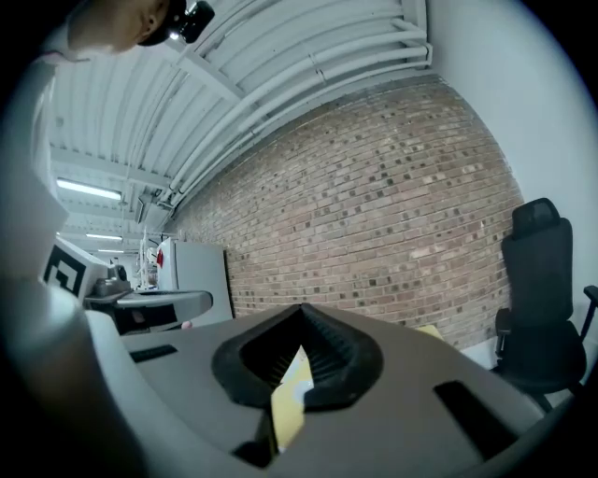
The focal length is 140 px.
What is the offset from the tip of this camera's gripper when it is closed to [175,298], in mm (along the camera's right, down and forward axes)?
(-157, 31, 32)

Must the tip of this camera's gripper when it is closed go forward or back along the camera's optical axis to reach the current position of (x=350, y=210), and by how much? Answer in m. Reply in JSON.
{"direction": "forward", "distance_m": 0.806}

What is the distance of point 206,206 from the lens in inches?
70.86

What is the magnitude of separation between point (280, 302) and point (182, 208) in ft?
9.097

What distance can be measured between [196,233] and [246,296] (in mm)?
1370

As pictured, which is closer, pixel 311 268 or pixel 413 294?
pixel 413 294

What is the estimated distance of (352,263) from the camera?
2.875ft

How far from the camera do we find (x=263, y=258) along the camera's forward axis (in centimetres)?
121.8

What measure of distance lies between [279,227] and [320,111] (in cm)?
118.0

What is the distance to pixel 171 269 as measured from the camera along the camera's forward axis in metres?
0.894

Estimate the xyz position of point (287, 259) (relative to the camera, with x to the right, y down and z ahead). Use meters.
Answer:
(-0.105, 0.199, 1.103)

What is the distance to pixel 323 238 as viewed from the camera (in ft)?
3.222

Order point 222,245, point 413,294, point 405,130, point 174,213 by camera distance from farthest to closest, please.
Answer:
point 174,213
point 222,245
point 405,130
point 413,294

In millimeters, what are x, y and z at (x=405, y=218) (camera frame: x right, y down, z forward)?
(649, -94, 749)

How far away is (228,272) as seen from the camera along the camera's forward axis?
1429 mm

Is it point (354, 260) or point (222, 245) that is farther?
point (222, 245)

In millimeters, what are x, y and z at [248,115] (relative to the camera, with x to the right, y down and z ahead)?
(-537, -1219, 1141)

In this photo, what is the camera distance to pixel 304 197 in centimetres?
108.3

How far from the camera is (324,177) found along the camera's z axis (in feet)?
3.340

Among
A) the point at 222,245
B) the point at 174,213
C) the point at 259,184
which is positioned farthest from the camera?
the point at 174,213

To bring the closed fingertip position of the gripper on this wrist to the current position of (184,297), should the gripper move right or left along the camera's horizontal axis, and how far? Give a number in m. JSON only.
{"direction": "left", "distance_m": 0.143}

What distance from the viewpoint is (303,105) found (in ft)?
3.631

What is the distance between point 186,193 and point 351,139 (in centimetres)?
246.9

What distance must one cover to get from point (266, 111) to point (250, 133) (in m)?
0.298

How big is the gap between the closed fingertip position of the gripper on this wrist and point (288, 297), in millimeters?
1067

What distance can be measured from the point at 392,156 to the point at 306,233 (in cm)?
83.3

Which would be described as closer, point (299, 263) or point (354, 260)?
point (354, 260)
